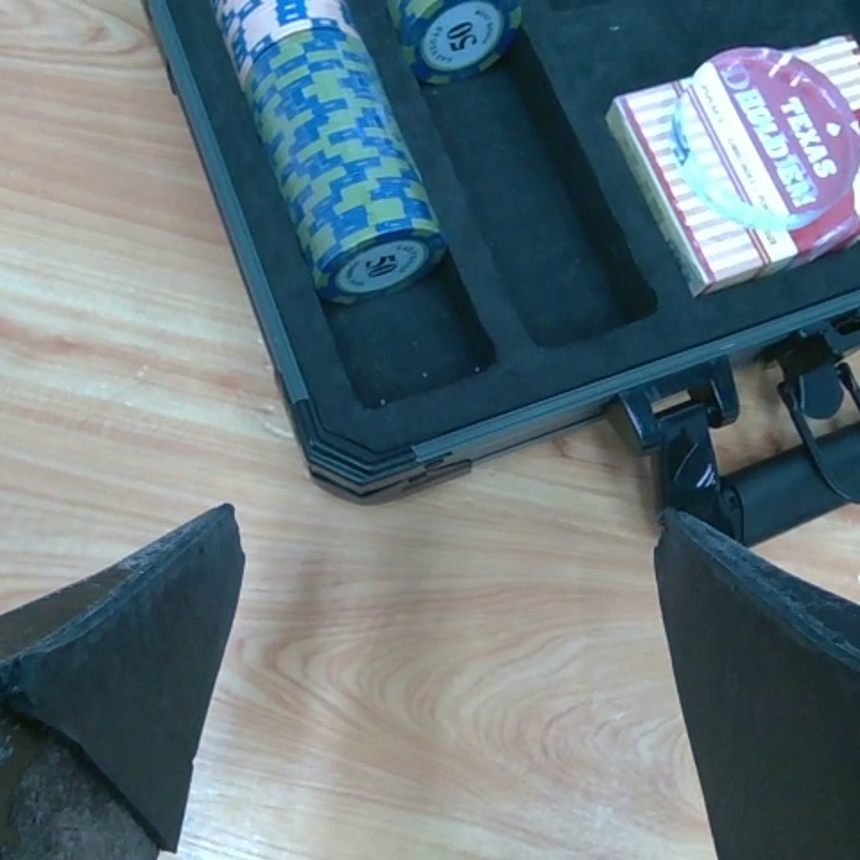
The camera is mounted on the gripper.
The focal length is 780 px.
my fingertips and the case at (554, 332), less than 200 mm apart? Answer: Yes.
